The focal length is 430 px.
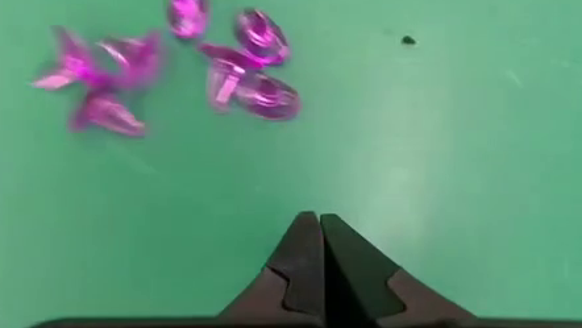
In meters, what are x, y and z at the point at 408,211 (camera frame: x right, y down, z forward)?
(0.040, 0.016, 0.149)

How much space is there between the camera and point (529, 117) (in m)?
0.155

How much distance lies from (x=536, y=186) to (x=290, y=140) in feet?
0.288

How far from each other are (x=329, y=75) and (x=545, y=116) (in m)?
0.079

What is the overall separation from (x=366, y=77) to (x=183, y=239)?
0.085 metres

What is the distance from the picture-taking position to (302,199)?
14.7 cm

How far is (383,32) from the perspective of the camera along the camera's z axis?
0.156m

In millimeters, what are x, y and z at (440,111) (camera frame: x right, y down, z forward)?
(53, -19, 153)

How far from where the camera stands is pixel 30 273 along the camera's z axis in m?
0.140

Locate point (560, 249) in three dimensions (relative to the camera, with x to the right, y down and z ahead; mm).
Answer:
(93, 29, 149)

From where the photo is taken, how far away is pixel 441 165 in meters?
0.151

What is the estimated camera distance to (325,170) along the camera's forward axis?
149 mm

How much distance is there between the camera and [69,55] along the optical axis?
0.484 feet

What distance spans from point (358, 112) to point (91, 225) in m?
0.100

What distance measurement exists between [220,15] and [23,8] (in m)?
0.072

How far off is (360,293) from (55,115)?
0.420 feet

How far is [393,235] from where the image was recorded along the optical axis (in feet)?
0.484

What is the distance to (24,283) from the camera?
13.9 cm
